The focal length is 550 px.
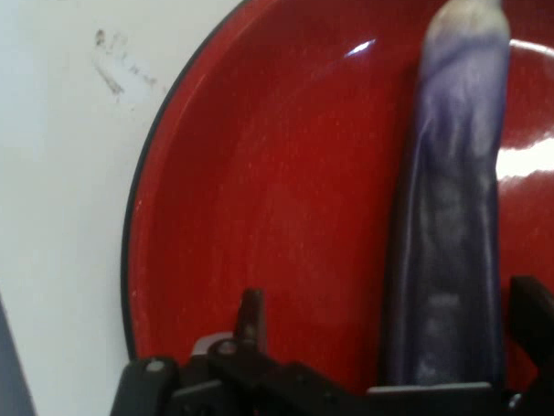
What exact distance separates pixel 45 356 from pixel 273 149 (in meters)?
0.117

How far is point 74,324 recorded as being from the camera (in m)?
0.214

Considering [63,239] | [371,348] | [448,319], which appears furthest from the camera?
[63,239]

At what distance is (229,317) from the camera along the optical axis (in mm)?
201

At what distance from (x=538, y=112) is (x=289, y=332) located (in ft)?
0.403

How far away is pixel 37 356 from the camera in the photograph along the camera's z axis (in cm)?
21.4

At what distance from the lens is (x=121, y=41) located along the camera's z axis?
0.234 metres

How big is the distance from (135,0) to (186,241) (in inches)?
4.40

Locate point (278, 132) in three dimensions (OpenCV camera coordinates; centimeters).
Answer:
(0.1, -2.9, 21.3)

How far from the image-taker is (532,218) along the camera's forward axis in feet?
0.657

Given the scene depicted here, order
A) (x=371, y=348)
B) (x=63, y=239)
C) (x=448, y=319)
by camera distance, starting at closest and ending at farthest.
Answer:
(x=448, y=319) < (x=371, y=348) < (x=63, y=239)

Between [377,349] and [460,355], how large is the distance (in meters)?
0.034

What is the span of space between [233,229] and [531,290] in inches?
4.02

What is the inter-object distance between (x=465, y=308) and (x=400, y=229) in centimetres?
3.2

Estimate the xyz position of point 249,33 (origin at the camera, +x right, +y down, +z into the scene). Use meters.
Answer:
(-0.010, -0.060, 0.191)

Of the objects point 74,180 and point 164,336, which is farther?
point 74,180

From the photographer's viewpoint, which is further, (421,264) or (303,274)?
(303,274)

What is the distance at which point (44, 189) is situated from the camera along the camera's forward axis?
0.225 metres

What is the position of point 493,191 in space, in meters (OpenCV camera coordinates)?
(0.070, -0.005, 0.180)

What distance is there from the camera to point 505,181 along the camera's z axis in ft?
0.666

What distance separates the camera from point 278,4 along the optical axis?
0.190 meters

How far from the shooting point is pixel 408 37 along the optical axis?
0.213 meters
